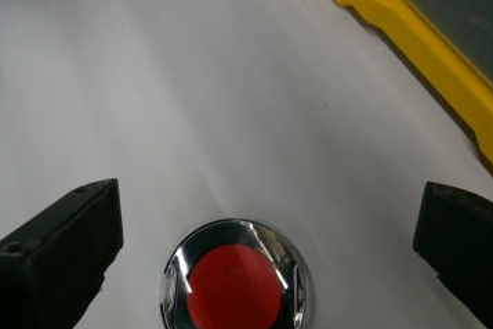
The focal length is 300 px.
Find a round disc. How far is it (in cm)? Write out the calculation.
Position in the image: (235, 286)
Endpoints: (165, 275), (304, 275)
Span in pixels = 304 - 165 = 139 px
Real span ≈ 6.1 cm
Distance = focal length × real span / span in pixels = 300 × 6.1 / 139 = 13.2 cm
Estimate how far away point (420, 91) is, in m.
0.166
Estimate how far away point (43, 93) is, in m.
0.173
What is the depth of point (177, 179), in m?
0.152
